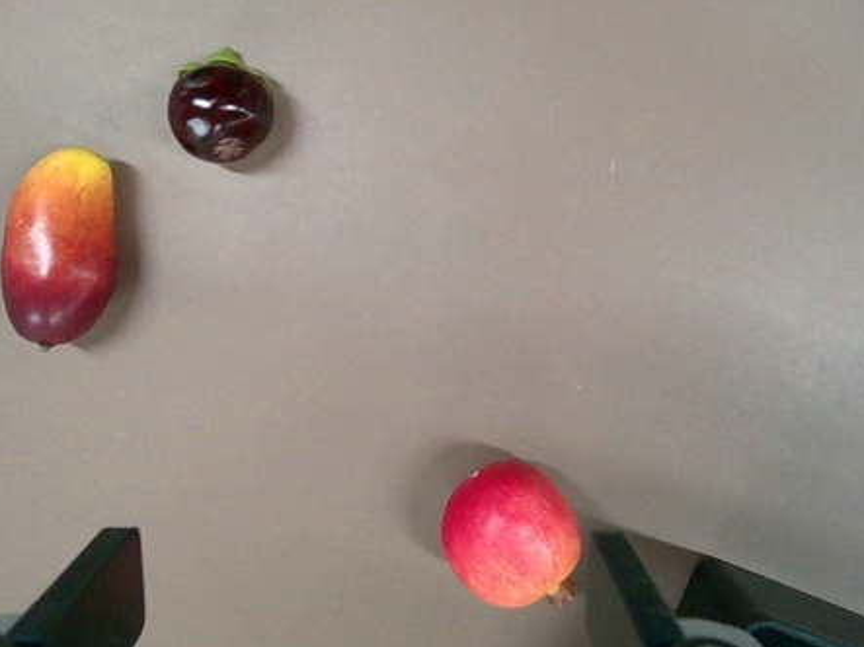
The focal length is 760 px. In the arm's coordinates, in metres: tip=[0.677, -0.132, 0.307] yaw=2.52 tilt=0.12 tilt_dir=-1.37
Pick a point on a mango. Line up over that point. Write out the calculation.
Mango: pixel (59, 244)
Going straight down, the gripper lands at: (441, 380)
Offset right in the image ~ -0.220 m
Offset up in the image ~ 0.089 m
Image right, in the arm's axes = (cos(yaw), sin(yaw)) = (cos(2.52), sin(2.52)) = (-0.813, 0.582)
Image up, in the arm's axes = (-sin(yaw), cos(yaw)) = (-0.582, -0.813)
Move = offset right * image right + offset up * image up = -0.220 * (-0.813, 0.582) + 0.089 * (-0.582, -0.813) = (0.127, -0.200) m
Goal = tip + move = (0.677, -0.132) + (0.127, -0.200) = (0.804, -0.332) m
Length of the move = sqrt(0.127**2 + (-0.200)**2) = 0.237 m
Lined up already (within 0.02 m)? 0.237 >= 0.02, so no
